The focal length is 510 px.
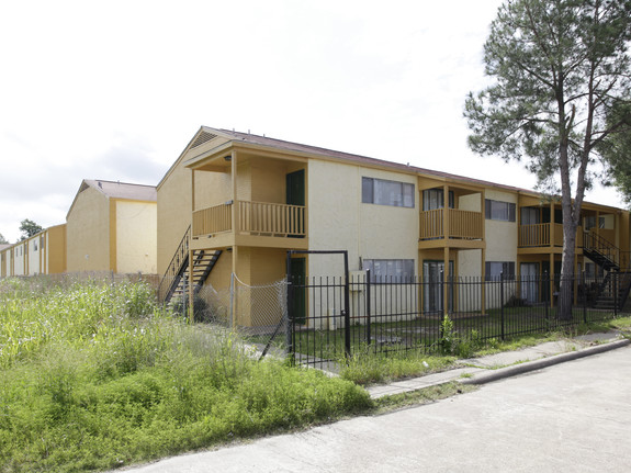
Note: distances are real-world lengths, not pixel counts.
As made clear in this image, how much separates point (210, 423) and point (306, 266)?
34.1 feet

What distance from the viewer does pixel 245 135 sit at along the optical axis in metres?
19.7

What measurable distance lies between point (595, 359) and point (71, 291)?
12531mm

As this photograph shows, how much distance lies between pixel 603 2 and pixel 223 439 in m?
18.6

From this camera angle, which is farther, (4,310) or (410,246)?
(410,246)

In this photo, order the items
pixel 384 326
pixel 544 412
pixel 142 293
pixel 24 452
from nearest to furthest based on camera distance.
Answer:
pixel 24 452
pixel 544 412
pixel 142 293
pixel 384 326

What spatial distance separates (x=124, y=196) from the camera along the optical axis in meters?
27.6

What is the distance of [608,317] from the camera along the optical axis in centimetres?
1771

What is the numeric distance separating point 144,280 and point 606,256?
23407mm

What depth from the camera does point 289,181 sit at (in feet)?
59.9

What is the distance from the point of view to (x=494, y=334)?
1321cm

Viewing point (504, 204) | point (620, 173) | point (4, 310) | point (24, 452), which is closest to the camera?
point (24, 452)

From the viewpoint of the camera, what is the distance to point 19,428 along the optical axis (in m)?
5.57

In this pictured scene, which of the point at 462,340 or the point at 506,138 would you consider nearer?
the point at 462,340

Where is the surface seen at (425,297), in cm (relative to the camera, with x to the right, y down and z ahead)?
(442, 247, 2057)

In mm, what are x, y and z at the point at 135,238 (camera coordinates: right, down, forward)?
(-9277, 114, 26790)

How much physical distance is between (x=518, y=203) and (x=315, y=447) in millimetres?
22573

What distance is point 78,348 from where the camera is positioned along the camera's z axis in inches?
326

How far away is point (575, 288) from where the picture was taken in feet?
56.4

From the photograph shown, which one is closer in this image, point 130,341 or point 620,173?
point 130,341

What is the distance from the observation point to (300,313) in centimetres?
1733

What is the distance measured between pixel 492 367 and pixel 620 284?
19.7m

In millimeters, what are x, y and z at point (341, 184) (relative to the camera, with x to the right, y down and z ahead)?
(911, -1778, 17718)
